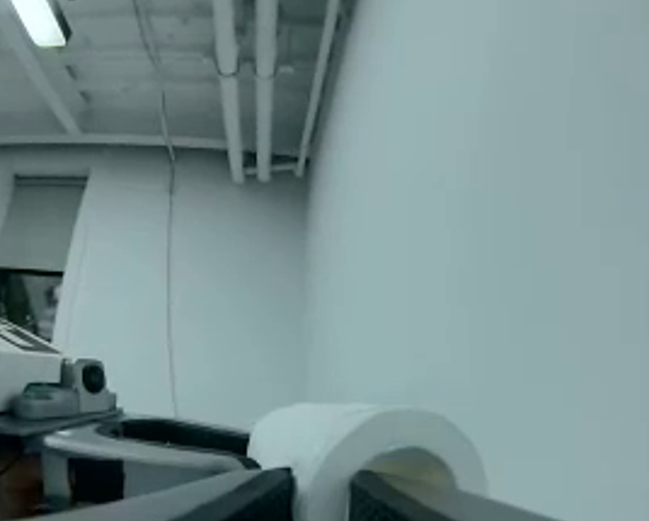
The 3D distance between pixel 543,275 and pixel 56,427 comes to 33 cm.
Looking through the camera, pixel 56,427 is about 13 cm away.
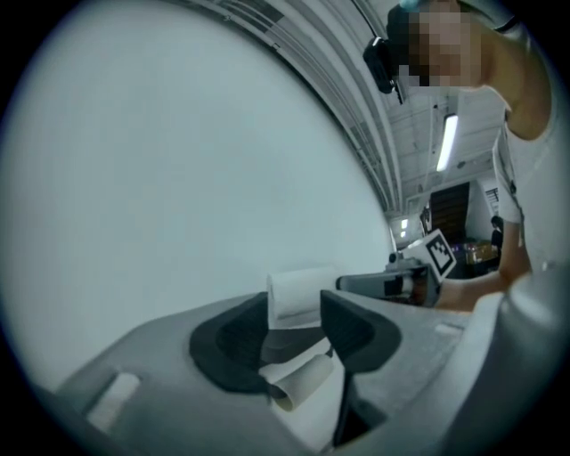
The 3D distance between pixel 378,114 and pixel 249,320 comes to 181 cm.
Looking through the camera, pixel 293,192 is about 33 cm away.
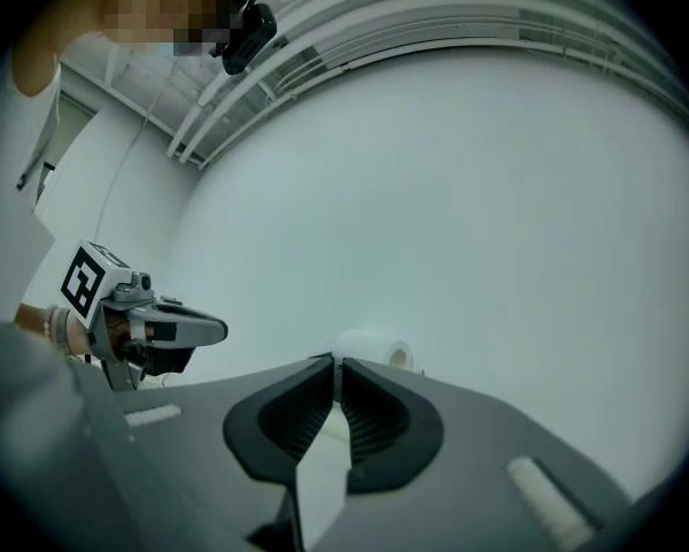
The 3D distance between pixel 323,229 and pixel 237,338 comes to 40 cm.
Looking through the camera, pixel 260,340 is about 40 cm away.
